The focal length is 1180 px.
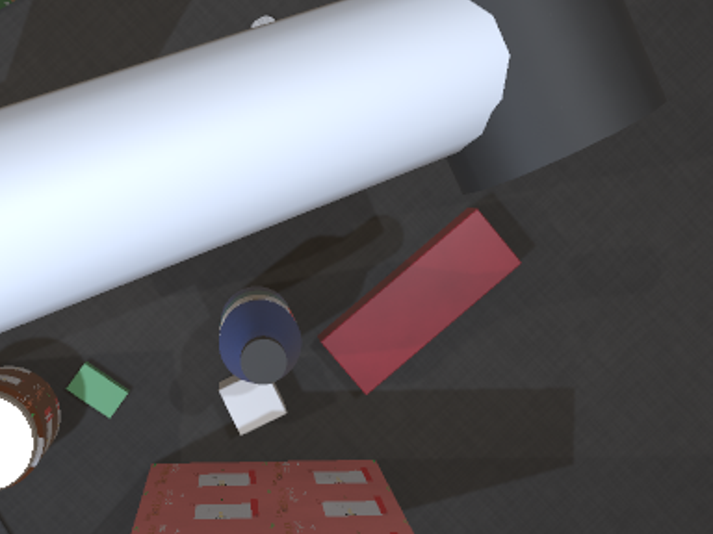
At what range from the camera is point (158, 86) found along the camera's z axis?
394mm

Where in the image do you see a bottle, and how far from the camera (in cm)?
[259, 336], 77.5 cm

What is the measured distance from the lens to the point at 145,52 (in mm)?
966

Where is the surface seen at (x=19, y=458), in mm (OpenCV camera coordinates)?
(-250, 143, 867)

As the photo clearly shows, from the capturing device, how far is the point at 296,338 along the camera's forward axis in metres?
0.84

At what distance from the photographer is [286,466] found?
3.219 feet

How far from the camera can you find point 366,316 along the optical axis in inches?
37.71

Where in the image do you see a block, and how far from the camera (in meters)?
[251,403], 0.952 meters

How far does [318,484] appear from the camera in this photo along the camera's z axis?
36.23 inches

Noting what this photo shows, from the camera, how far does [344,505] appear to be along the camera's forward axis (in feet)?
2.83

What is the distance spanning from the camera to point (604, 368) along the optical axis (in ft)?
3.36
